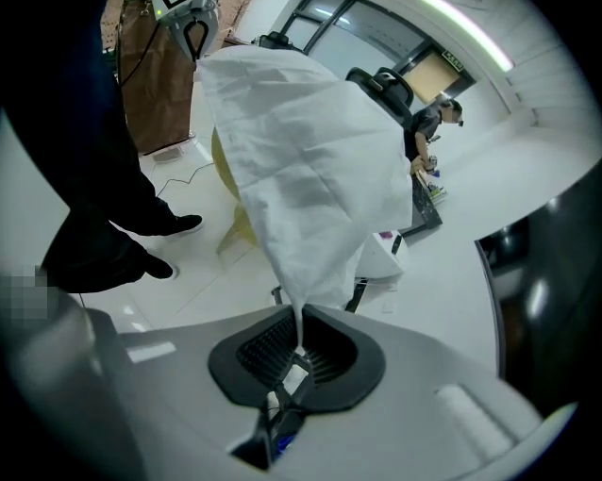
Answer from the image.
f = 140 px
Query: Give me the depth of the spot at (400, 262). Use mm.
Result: 905
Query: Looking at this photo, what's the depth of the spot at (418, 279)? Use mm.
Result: 816
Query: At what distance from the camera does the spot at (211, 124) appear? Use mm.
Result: 1096
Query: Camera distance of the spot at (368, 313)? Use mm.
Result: 939
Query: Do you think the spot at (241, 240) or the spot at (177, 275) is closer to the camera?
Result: spot at (177, 275)
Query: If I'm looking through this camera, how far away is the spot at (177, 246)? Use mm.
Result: 695
